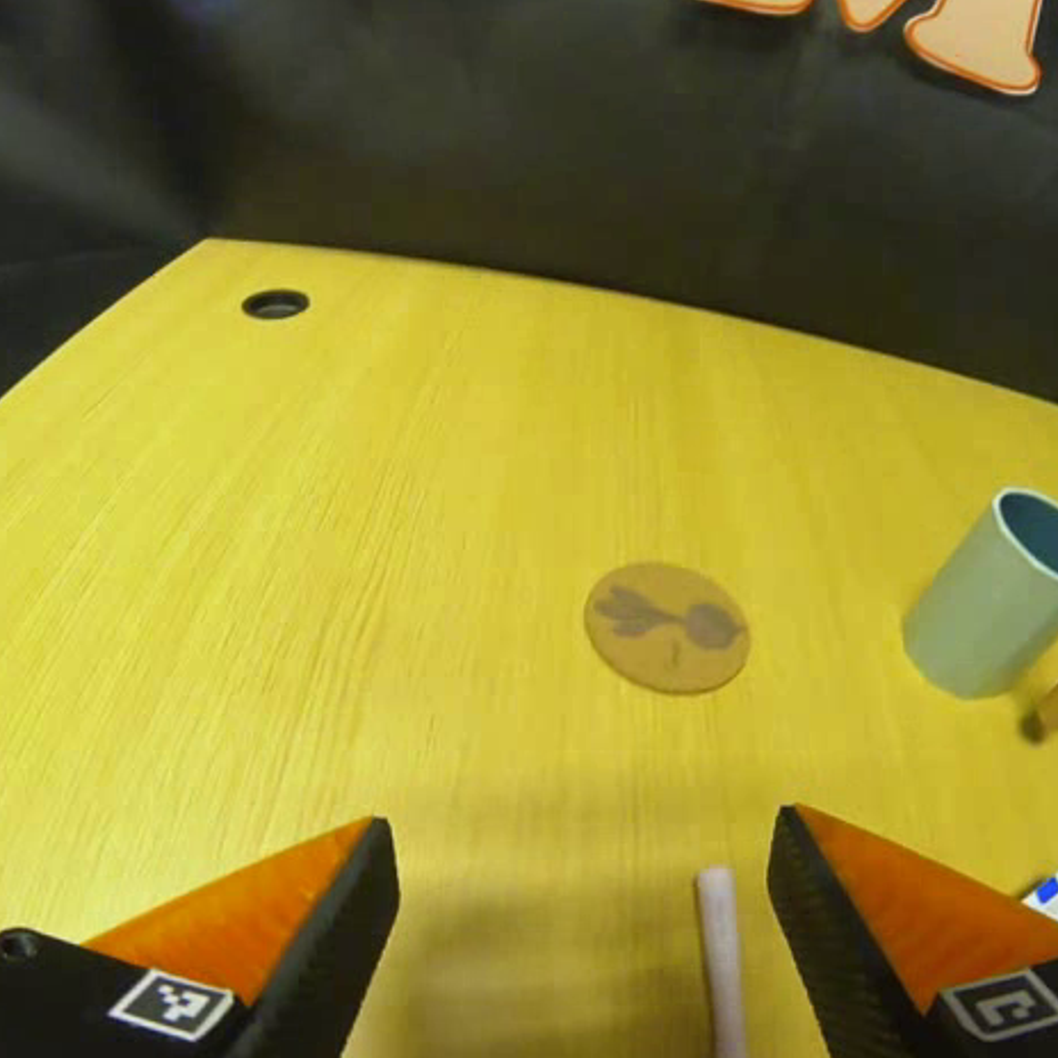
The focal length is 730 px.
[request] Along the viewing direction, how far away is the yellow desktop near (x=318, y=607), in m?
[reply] 0.311 metres.
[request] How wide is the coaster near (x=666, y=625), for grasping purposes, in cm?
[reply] 8.0 centimetres.
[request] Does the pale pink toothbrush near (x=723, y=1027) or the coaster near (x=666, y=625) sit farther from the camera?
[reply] The coaster.
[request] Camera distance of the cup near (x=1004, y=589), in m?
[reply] 0.297 metres.
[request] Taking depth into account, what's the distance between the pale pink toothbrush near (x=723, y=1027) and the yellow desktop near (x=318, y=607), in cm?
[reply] 25.7 centimetres.
